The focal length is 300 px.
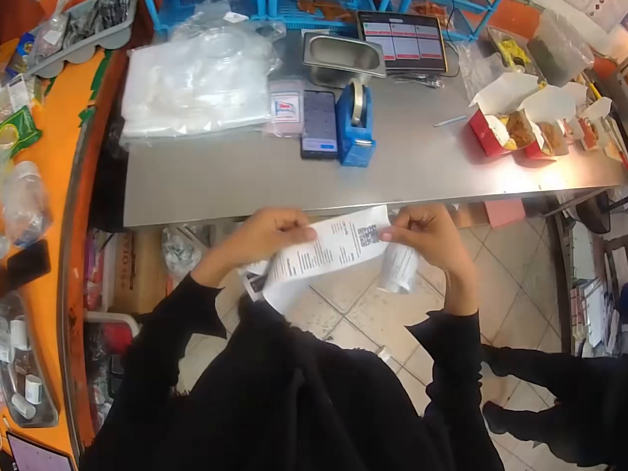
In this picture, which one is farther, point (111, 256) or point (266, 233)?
point (111, 256)

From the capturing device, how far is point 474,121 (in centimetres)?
64.8

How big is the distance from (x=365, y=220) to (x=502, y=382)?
5.286 feet

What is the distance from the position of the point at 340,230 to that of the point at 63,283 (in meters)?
0.567

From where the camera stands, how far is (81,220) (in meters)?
0.540

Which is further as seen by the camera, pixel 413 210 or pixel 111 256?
pixel 111 256

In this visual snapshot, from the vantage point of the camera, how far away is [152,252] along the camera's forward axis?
1002 millimetres

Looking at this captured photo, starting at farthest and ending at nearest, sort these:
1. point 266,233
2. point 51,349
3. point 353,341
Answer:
point 353,341 → point 51,349 → point 266,233

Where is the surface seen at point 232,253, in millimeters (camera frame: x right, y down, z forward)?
(-87, 19, 315)

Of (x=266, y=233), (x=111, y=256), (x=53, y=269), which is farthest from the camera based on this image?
(x=111, y=256)

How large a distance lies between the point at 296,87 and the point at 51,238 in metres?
0.640

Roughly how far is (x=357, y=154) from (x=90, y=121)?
634 millimetres

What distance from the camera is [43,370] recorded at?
1.318 ft

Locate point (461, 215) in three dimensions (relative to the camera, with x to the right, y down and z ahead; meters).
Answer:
(1.457, -0.172, 2.729)

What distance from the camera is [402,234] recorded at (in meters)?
0.313

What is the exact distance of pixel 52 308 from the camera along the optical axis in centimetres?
43.1

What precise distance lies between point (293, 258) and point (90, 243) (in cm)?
88.8

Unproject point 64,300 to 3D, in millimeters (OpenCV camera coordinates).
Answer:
(-506, 146, 457)

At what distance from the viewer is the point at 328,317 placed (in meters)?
1.322

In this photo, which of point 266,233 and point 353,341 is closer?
point 266,233

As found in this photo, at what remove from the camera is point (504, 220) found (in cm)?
136.0

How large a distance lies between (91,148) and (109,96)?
0.576ft

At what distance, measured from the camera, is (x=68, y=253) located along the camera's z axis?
487 mm
